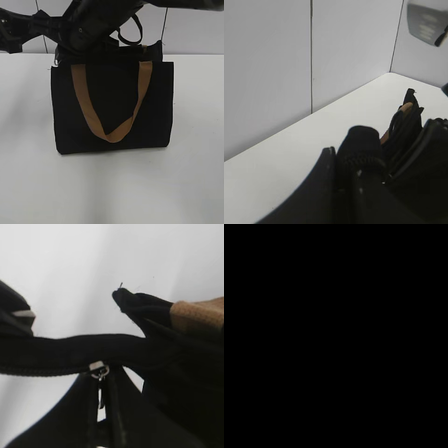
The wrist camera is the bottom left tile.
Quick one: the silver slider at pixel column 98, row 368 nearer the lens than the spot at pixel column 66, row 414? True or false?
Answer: False
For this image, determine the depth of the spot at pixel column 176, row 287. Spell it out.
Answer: Thirty-two centimetres
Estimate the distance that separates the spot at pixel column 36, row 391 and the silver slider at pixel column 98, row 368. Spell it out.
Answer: Thirty-three centimetres
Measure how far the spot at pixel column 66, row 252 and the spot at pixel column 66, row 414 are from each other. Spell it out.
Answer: Thirty-nine centimetres
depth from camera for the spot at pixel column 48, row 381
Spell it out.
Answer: Thirty-nine centimetres
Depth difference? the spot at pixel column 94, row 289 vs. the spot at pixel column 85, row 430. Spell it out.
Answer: Thirty-one centimetres
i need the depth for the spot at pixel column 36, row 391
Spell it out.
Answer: Forty centimetres
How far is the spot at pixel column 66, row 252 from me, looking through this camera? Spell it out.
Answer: Forty-one centimetres
